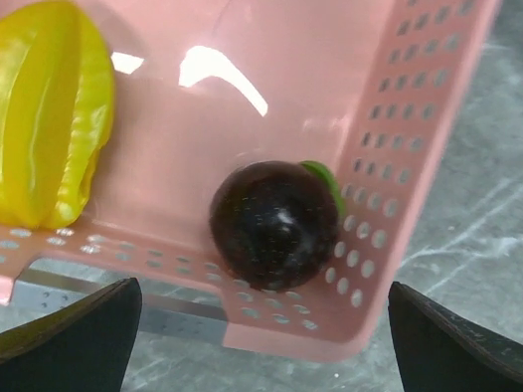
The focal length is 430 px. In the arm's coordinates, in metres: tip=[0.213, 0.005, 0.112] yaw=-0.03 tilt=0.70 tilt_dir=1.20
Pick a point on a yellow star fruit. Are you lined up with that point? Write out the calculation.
Yellow star fruit: pixel (26, 113)
Spot straight below the gripper: (238, 253)
Error right in the image: about -0.081 m
Error up in the image: about 0.061 m
Image right, in the arm's axes = (cos(yaw), sin(yaw)) = (cos(-0.03), sin(-0.03)) = (1.000, -0.030)
Image up, in the arm's axes = (-sin(yaw), cos(yaw)) = (0.030, 1.000)
Move = error right * image right + error up * image up = -0.081 * (1.000, -0.030) + 0.061 * (0.030, 1.000) = (-0.079, 0.063) m
New position = tip + move = (0.213, 0.005) + (-0.079, 0.063) = (0.134, 0.068) m
Length of the move = sqrt((-0.079)^2 + 0.063^2) = 0.101 m
Lined up (within 0.02 m)? 0.101 >= 0.02, so no
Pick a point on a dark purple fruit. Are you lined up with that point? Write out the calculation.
Dark purple fruit: pixel (273, 226)
Spot straight below the gripper: (238, 253)
Error right in the image: about 0.015 m
Error up in the image: about 0.013 m
Image right, in the arm's axes = (cos(yaw), sin(yaw)) = (cos(-0.03), sin(-0.03)) = (1.000, -0.030)
Image up, in the arm's axes = (-sin(yaw), cos(yaw)) = (0.030, 1.000)
Move = error right * image right + error up * image up = 0.015 * (1.000, -0.030) + 0.013 * (0.030, 1.000) = (0.015, 0.013) m
New position = tip + move = (0.213, 0.005) + (0.015, 0.013) = (0.228, 0.018) m
Length of the move = sqrt(0.015^2 + 0.013^2) = 0.01985 m
Lined up (within 0.02 m)? 0.01985 < 0.02, so yes
